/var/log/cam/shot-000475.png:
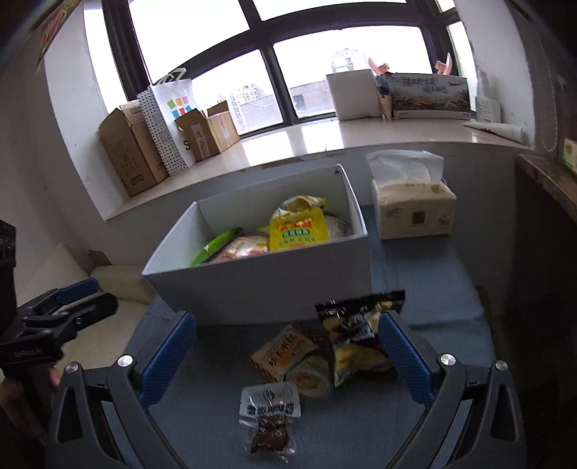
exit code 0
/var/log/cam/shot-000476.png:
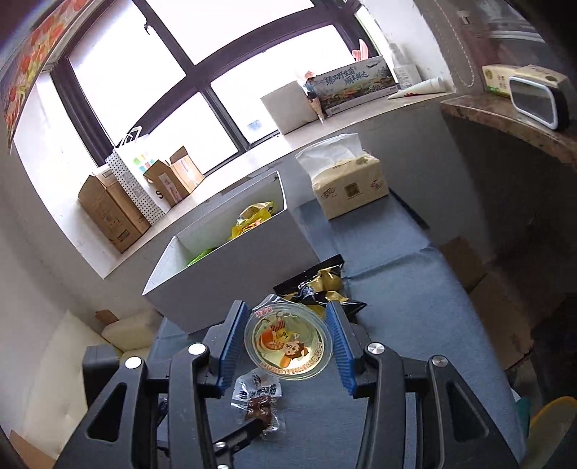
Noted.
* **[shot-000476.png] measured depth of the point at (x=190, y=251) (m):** 0.51
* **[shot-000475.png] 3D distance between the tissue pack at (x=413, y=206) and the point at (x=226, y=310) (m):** 0.31
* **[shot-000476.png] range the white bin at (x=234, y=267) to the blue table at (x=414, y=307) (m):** 0.23
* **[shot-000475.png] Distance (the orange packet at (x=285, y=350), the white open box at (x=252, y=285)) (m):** 0.08
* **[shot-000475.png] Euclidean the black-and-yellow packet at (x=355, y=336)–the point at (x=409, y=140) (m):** 0.38
